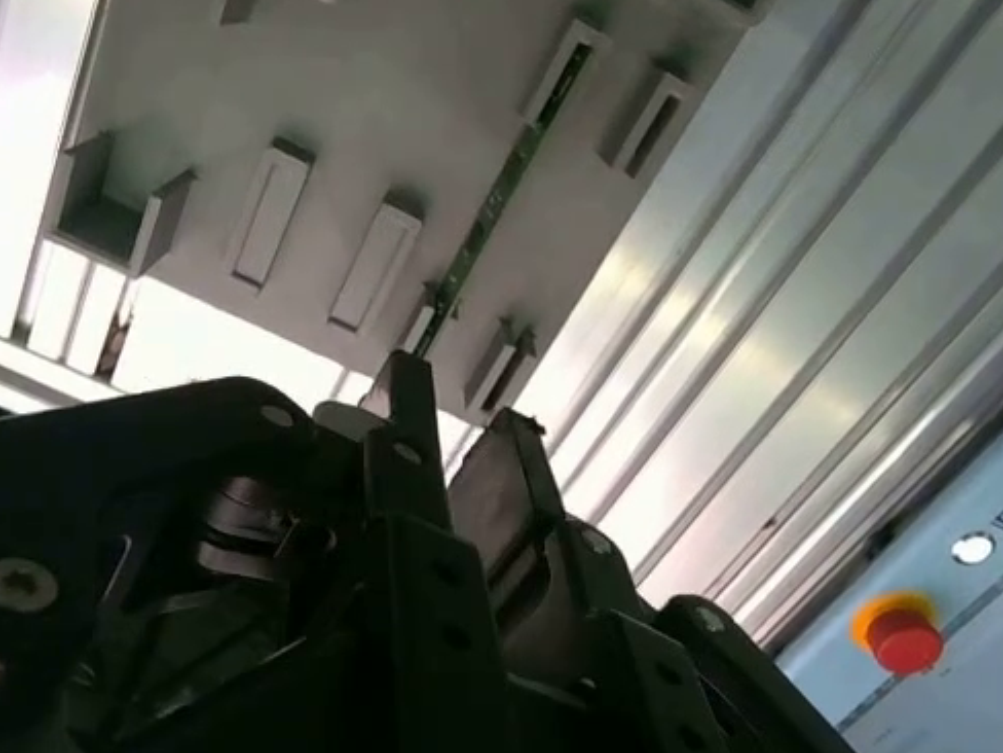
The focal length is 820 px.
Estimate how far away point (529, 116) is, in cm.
28.3
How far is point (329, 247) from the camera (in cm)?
32.8
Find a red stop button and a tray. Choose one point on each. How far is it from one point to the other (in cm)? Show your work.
Red stop button: at (903, 636), depth ≈ 35.9 cm
Tray: at (366, 105), depth ≈ 30.1 cm
Gap in the image plane ≈ 31.6 cm
Depth gap = 35.9 - 30.1 = 5.8 cm
Straight-line distance = sqrt(gap in the image plane^2 + depth gap^2) = sqrt(31.6^2 + 5.8^2) = 32.1 cm
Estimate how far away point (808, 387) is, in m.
0.36
